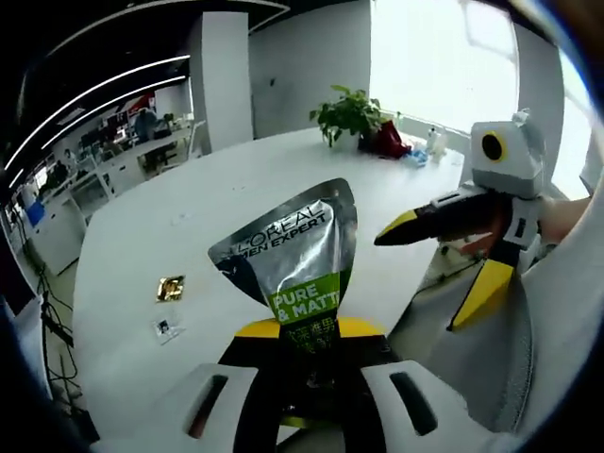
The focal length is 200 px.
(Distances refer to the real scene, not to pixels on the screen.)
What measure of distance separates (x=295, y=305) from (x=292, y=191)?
1.832 ft

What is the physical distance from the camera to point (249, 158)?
3.008 feet

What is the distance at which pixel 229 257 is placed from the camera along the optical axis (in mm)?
102

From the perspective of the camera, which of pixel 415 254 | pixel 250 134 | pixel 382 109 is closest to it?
pixel 415 254

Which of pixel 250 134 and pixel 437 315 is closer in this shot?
pixel 437 315

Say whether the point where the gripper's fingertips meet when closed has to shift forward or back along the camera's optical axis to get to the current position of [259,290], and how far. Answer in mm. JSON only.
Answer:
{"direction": "back", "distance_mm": 24}

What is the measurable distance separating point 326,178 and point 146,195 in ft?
2.543

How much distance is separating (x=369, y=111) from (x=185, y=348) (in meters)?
1.087

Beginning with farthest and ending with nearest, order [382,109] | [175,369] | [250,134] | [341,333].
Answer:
1. [250,134]
2. [382,109]
3. [175,369]
4. [341,333]

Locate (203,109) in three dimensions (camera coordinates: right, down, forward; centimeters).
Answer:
(-141.8, -162.1, 214.1)

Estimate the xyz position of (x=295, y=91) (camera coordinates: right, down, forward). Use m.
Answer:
(-0.159, -2.077, 2.558)

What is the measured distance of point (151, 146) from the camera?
175.1 centimetres

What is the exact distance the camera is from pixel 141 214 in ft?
1.804

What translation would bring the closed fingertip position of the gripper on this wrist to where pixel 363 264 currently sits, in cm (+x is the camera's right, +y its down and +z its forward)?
(11.8, 2.6, 26.2)

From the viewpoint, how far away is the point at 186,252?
16.18 inches

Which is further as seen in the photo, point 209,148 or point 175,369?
point 209,148

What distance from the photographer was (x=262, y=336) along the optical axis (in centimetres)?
8.5

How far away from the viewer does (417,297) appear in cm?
31.2

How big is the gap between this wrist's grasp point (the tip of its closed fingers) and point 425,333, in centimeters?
22.0

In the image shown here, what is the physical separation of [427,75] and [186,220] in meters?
2.515

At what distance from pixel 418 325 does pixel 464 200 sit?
7.98 inches

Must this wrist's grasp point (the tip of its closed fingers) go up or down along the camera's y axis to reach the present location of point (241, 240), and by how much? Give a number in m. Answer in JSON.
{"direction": "up", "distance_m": 0.043}

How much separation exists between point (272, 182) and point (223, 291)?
1.435 ft

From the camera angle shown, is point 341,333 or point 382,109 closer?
point 341,333

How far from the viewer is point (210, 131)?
233.6 cm

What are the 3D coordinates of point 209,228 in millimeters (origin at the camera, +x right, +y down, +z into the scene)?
(-255, 6, 482)

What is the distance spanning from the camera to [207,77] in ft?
6.098
